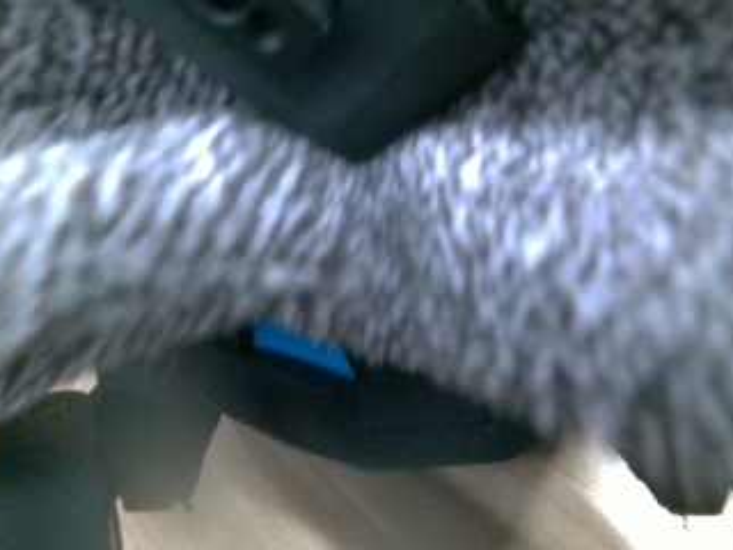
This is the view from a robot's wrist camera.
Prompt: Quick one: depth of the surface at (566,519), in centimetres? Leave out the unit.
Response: 9.2

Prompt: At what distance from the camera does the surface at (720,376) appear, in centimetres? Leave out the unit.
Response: 3.3

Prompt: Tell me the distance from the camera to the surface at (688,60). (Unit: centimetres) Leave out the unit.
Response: 3.8

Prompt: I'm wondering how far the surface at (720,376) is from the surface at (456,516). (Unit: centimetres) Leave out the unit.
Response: 7.0

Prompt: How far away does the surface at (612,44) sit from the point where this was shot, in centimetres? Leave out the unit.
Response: 4.0

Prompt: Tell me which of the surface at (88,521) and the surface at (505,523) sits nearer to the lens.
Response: surface at (88,521)

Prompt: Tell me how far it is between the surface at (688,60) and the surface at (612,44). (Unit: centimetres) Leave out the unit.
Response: 0.6

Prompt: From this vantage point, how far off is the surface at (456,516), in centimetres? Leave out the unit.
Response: 9.2

